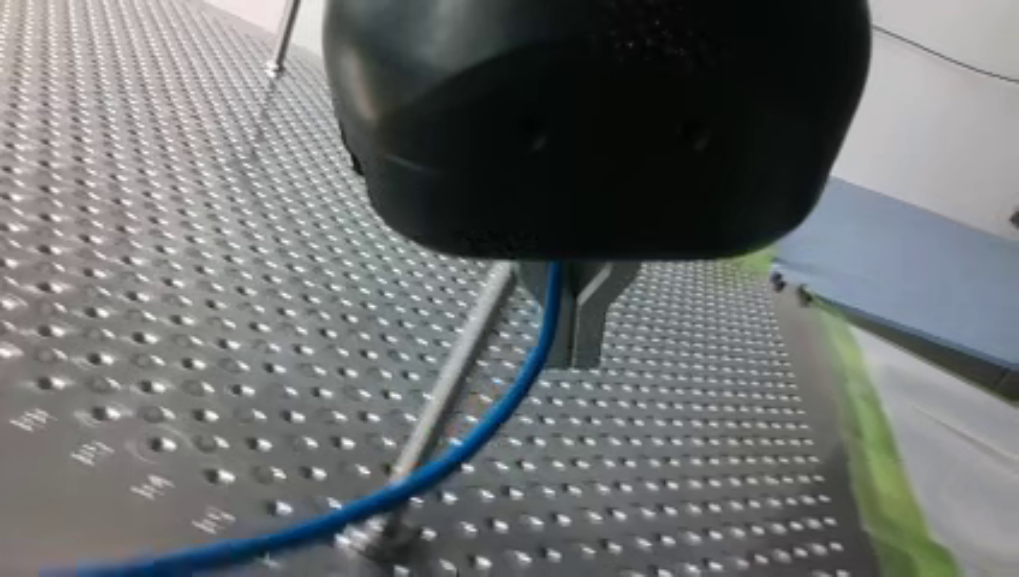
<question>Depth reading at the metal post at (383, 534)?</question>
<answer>I'd estimate 21.6 cm.</answer>
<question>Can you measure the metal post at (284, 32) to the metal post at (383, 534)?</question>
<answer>I get 59.3 cm.</answer>
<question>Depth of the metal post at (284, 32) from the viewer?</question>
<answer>Depth: 68.0 cm.</answer>
